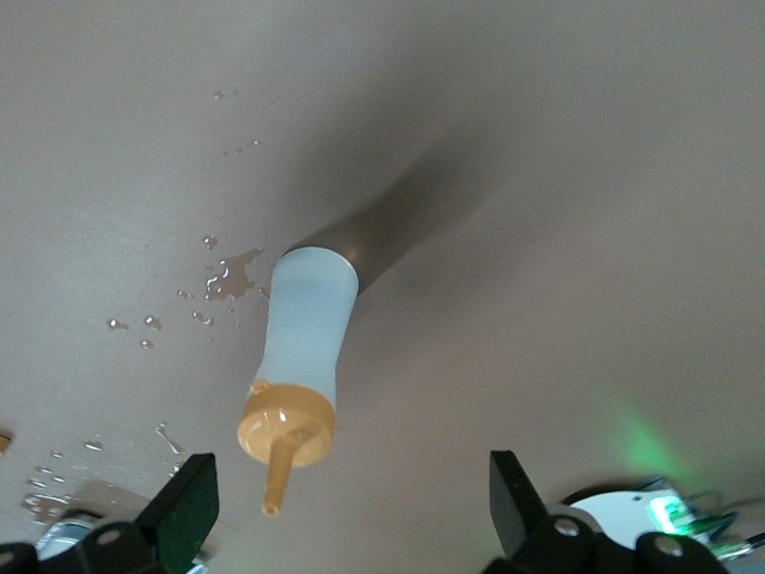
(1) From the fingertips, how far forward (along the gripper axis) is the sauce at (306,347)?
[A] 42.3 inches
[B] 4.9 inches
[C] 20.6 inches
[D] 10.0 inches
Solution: B
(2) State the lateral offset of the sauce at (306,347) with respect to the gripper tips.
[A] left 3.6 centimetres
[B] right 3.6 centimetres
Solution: A
